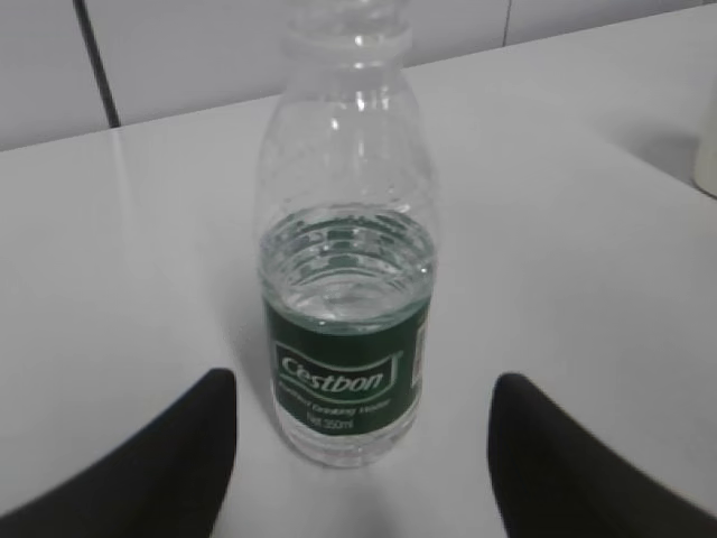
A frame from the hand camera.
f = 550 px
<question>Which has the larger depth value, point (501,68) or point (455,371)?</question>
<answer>Point (501,68).</answer>
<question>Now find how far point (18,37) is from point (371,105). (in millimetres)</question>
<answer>259 mm.</answer>
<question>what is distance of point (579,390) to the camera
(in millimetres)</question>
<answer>239 mm.</answer>
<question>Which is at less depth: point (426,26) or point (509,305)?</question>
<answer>Point (509,305).</answer>
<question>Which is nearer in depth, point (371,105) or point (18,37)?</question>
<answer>Point (18,37).</answer>
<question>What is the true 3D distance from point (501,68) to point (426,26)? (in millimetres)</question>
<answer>83 mm.</answer>
